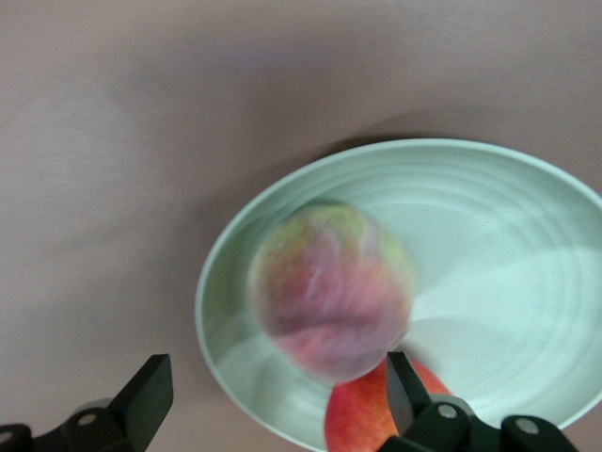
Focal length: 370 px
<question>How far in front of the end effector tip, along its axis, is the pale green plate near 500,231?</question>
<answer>2.1 cm</answer>
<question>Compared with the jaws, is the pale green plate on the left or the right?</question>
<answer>right</answer>
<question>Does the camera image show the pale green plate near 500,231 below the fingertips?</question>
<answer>no</answer>
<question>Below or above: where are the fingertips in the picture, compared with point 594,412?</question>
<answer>above</answer>
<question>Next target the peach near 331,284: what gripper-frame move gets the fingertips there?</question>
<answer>2.3 cm to the right; 3.7 cm up; 0.6 cm back</answer>
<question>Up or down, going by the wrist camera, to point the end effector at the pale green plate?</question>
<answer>up</answer>
